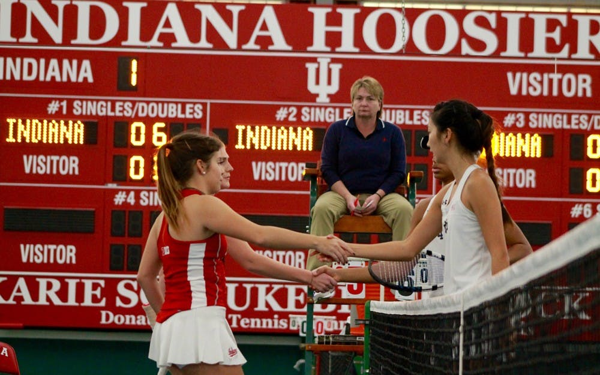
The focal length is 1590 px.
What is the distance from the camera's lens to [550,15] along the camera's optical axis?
15956 mm

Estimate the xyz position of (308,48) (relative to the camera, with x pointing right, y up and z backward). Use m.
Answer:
(0.08, 1.38, -15.72)

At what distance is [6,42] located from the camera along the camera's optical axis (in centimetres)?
1581

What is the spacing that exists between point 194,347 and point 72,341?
10412 millimetres

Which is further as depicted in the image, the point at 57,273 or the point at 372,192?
the point at 57,273

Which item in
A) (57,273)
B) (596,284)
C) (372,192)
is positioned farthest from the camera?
(57,273)

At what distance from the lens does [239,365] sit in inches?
241

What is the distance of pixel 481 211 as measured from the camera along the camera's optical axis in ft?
20.4

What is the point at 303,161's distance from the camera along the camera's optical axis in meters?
15.4

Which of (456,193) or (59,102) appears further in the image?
(59,102)

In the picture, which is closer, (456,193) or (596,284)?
(596,284)

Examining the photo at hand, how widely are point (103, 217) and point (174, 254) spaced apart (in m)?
9.43

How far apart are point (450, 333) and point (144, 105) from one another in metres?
9.96

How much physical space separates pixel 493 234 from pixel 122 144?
9.68m

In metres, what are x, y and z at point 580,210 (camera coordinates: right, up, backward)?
(2.73, -0.22, -15.46)

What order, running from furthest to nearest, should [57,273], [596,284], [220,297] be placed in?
[57,273] > [220,297] > [596,284]

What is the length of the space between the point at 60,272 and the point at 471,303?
10.4 metres

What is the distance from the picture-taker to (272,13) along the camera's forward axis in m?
15.7

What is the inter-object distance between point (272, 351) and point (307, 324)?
4377mm

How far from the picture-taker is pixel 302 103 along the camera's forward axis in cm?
1554

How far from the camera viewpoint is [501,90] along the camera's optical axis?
15.8 meters

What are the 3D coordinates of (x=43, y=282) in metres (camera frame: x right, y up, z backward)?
(-2.49, -0.93, -15.43)

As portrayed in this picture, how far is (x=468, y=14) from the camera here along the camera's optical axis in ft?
52.1
